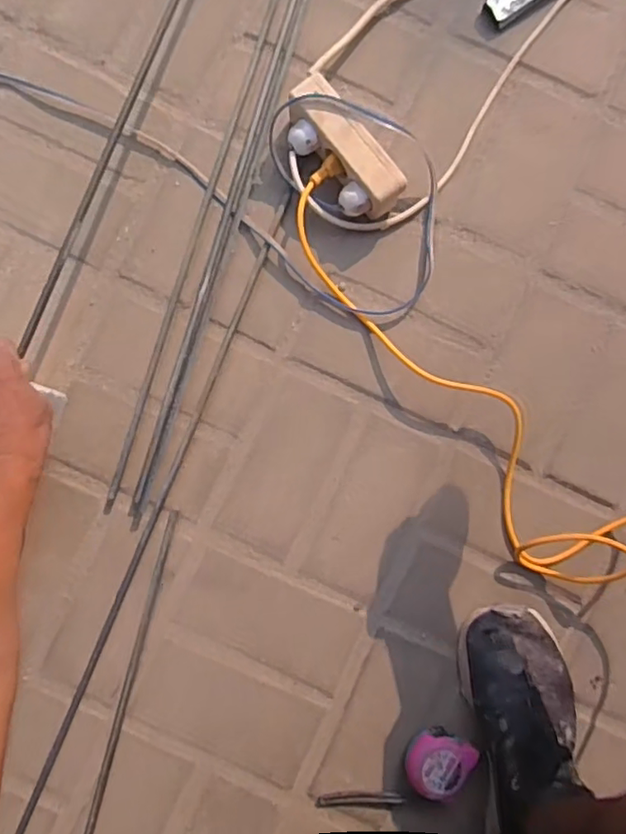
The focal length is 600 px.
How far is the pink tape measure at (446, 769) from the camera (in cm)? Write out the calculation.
Opposite edges: (455, 736), (416, 794)
Real span ≈ 7.3 cm
Span in pixels = √((455 − 416)² + (794 − 736)²) = 70 px
Distance from the camera = focal length × real span ÷ span in pixels = 600 × 7.3 ÷ 70 = 62.6 cm
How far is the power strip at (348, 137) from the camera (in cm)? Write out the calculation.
Opposite edges: (297, 85), (393, 206)
Real span ≈ 16.8 cm
Span in pixels = √((393 − 297)² + (206 − 85)²) = 154 px
Distance from the camera = focal length × real span ÷ span in pixels = 600 × 16.8 ÷ 154 = 65.5 cm
